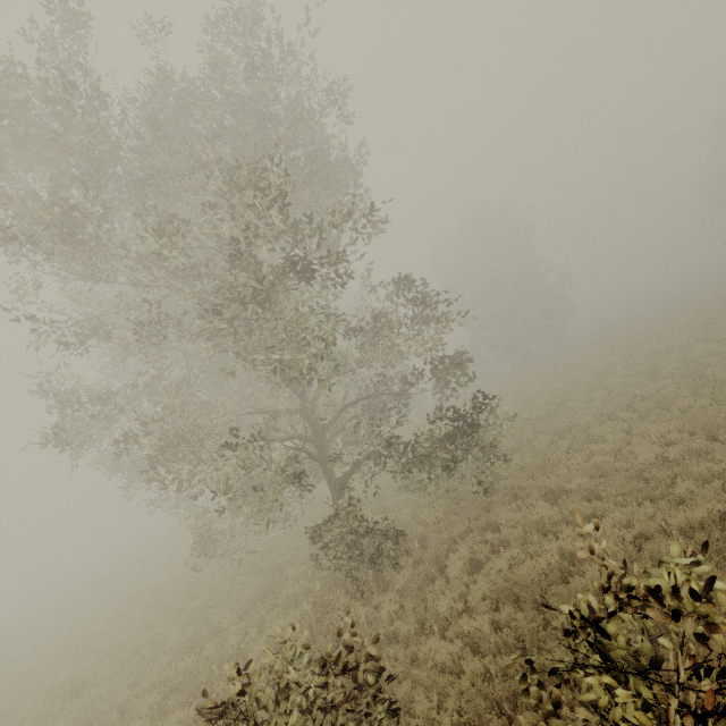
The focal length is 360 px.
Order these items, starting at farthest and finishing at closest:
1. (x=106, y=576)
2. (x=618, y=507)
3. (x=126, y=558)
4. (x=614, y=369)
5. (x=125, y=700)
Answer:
(x=126, y=558) → (x=106, y=576) → (x=614, y=369) → (x=125, y=700) → (x=618, y=507)

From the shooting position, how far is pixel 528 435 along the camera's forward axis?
1583cm

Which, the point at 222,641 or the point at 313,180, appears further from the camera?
the point at 313,180

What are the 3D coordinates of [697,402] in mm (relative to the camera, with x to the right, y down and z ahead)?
(10584, 1240, 11500)

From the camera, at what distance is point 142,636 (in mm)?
12773

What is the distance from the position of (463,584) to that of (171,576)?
1787cm

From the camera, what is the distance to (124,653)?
12648 mm

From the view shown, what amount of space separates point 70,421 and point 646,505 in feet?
57.3

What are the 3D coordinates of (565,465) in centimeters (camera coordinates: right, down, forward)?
(657, 333, 1177)

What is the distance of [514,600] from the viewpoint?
753cm

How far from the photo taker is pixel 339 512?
397 inches

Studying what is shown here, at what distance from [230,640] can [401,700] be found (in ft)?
19.6

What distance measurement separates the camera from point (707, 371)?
43.9 feet

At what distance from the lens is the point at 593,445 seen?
1134cm

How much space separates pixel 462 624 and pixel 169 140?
550 inches

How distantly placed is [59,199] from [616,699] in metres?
12.0

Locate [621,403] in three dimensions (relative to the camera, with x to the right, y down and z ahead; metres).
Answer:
(10.42, 1.63, 14.66)

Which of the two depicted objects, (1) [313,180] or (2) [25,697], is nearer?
(1) [313,180]

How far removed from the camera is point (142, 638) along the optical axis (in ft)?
42.0

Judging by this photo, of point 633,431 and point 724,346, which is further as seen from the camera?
point 724,346

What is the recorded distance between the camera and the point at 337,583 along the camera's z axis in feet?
35.3

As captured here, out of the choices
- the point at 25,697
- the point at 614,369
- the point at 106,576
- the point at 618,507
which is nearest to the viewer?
the point at 618,507
